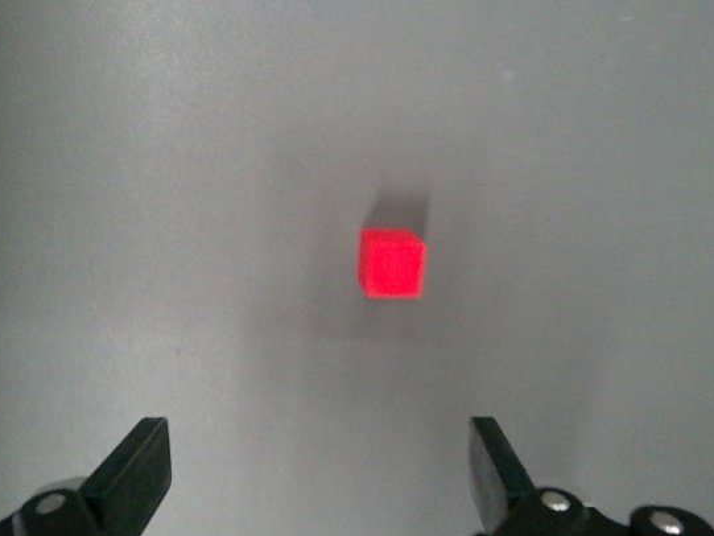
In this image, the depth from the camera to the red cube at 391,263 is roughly 0.31 meters.
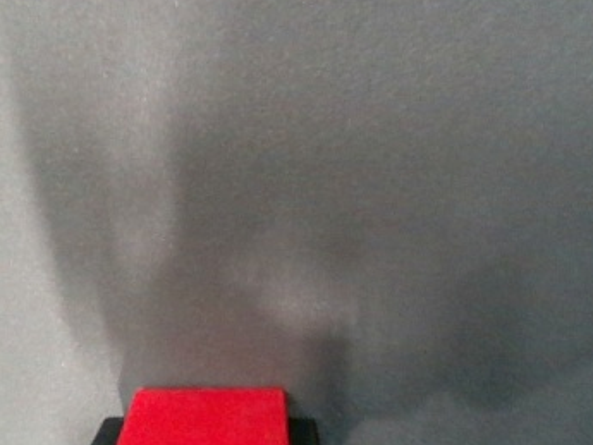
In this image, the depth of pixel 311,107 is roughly 0.13 meters.
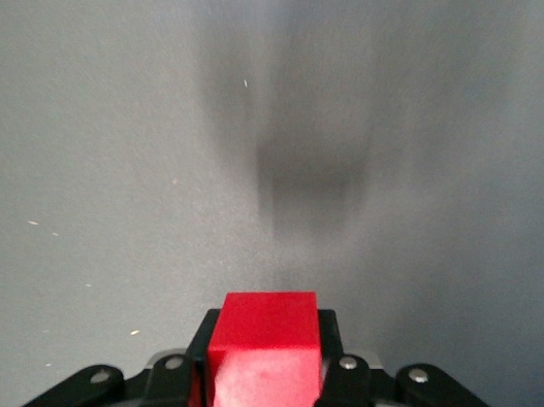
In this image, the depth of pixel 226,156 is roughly 0.20 meters.
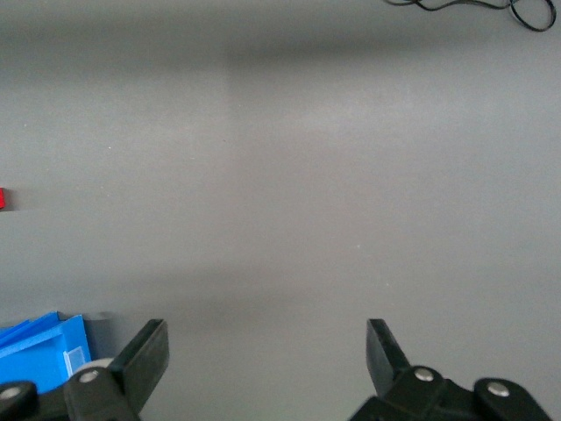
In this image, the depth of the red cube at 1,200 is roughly 0.58 meters.
